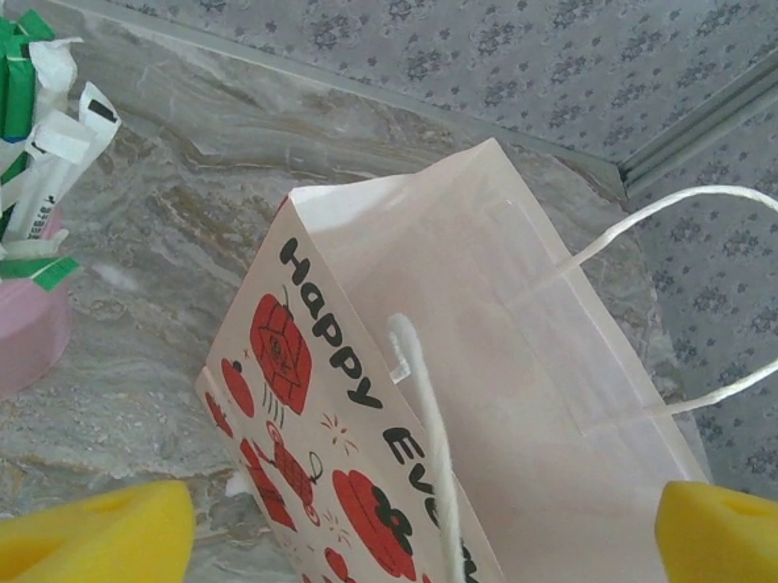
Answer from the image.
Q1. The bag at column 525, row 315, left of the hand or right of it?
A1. right

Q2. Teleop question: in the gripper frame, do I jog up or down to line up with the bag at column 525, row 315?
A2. down

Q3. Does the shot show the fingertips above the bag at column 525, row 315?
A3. no

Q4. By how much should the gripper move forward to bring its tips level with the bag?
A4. approximately 0.168m

